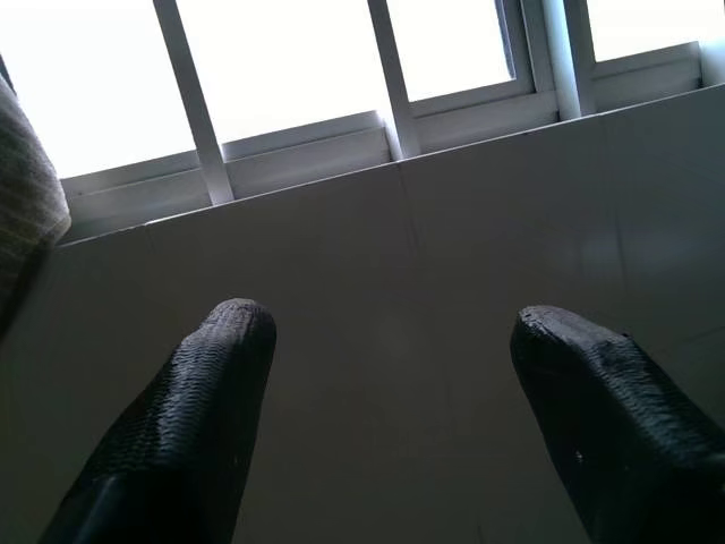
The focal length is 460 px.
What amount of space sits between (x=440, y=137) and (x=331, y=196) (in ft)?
0.525

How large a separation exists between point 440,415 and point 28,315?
1.016 ft

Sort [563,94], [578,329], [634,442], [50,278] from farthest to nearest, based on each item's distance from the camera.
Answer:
[563,94]
[50,278]
[578,329]
[634,442]

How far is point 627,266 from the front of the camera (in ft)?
1.385

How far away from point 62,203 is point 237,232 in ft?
0.393

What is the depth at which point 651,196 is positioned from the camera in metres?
0.418

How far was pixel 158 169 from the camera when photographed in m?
0.389

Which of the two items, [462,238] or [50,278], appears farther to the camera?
[462,238]

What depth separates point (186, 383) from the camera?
2.60 inches

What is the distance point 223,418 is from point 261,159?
0.367m

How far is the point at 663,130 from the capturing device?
0.410 m

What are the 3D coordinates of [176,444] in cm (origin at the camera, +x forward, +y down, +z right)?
(5.8, 2.2, -2.4)

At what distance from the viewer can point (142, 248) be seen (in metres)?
0.312

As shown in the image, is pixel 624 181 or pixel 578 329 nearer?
pixel 578 329

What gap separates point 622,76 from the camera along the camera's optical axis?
0.487 meters

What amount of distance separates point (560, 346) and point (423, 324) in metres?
0.293

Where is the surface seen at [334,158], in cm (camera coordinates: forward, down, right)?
(42.3, -10.4, -2.8)

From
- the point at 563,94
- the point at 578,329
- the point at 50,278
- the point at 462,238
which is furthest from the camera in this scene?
the point at 563,94

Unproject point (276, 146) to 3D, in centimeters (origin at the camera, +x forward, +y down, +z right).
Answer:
(41.2, -11.2, -7.9)

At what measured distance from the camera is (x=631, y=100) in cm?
49.3

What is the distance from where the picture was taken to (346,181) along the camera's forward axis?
0.341 meters

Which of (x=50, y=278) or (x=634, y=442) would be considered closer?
(x=634, y=442)

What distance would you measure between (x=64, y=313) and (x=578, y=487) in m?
0.327
